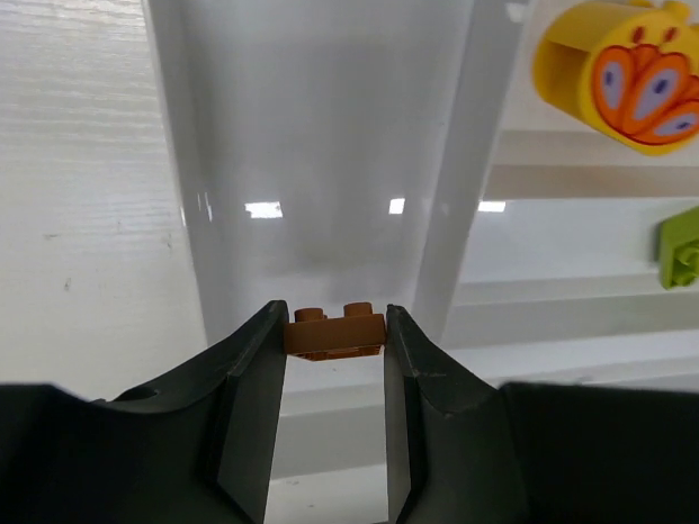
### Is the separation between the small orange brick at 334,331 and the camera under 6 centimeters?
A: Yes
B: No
B

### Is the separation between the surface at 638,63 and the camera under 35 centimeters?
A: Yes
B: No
A

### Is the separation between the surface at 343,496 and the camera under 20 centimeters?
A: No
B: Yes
A

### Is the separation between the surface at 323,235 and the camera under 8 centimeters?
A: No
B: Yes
A

